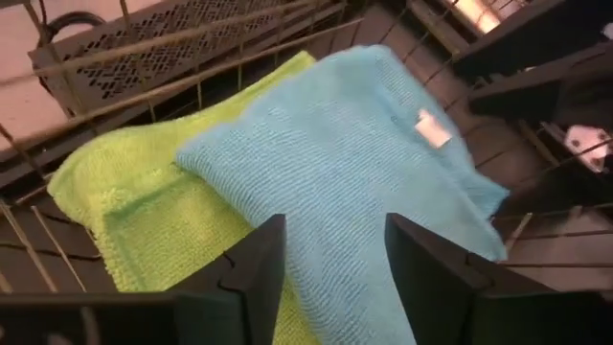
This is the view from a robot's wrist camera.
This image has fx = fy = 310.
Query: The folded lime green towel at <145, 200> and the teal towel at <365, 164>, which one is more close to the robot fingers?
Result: teal towel
